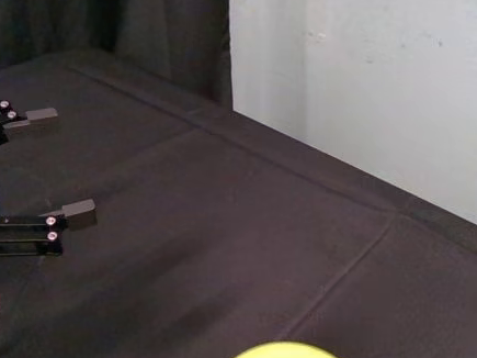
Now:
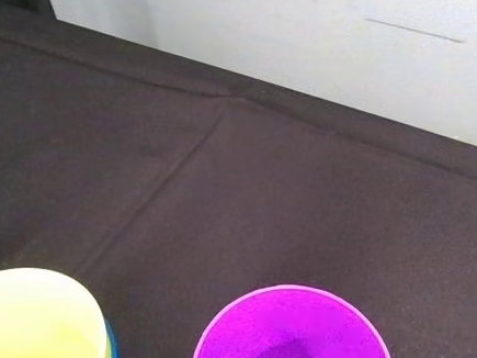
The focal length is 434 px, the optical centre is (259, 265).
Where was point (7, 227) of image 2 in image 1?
[212, 297]
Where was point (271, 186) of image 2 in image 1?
[432, 303]
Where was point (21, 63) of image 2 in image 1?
[222, 153]
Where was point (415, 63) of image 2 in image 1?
out of view
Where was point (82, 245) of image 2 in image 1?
[272, 325]
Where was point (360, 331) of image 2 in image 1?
out of view
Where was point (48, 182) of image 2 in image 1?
[244, 264]
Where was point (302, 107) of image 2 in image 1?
[460, 232]
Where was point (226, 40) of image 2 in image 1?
[371, 139]
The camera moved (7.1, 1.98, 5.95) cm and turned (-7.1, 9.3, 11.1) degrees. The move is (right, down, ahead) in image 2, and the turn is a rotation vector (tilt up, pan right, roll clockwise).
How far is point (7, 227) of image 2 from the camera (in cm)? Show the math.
In image 1: (212, 297)
Lens distortion: small
Corrected for the turn = (212, 297) rotated by (7.1, -9.3, -11.1) degrees = (141, 259)
Shift in x = 141 − 7 = 134 px
Pixels from centre = 141 − 259 = -118 px
Depth = (focal length × move right − pixels from centre × move ahead) / shift = (434 × 7.1 − (-118) × 5.95) / 134 = (3081.4 − (-702.1)) / 134 = 3783.5 / 134 = 28.2 cm
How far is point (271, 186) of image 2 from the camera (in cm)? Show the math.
In image 1: (432, 303)
Lens distortion: small
Corrected for the turn = (432, 303) rotated by (7.1, -9.3, -11.1) degrees = (354, 223)
Shift in x = 354 − 271 = 83 px
Pixels from centre = 354 − 259 = 95 px
Depth = (focal length × move right − pixels from centre × move ahead) / shift = (434 × 7.1 − 95 × 5.95) / 83 = (3081.4 − 565.25) / 83 = 2516.15 / 83 = 30.3 cm
